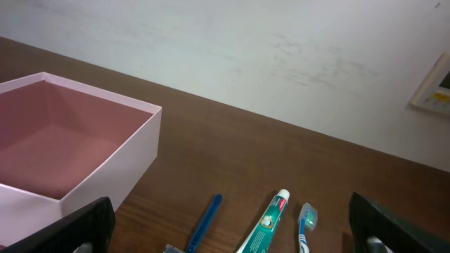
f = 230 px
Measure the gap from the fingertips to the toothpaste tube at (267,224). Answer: 22.2 cm.
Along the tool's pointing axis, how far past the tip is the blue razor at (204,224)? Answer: 13.1 cm.
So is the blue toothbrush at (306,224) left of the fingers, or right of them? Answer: Right.
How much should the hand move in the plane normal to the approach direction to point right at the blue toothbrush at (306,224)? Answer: Right by 11.6 cm, then down by 18.5 cm.
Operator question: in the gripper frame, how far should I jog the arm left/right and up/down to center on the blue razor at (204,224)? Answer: Left by 2.4 cm, then down by 15.4 cm.
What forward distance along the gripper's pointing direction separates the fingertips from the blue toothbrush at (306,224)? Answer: 16.0 cm.
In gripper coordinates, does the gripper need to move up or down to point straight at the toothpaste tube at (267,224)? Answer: Down.
